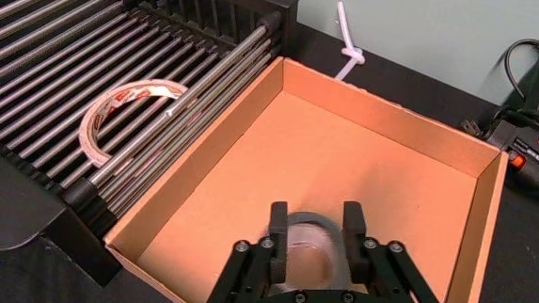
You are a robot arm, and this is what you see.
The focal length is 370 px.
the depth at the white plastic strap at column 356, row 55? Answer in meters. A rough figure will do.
0.38

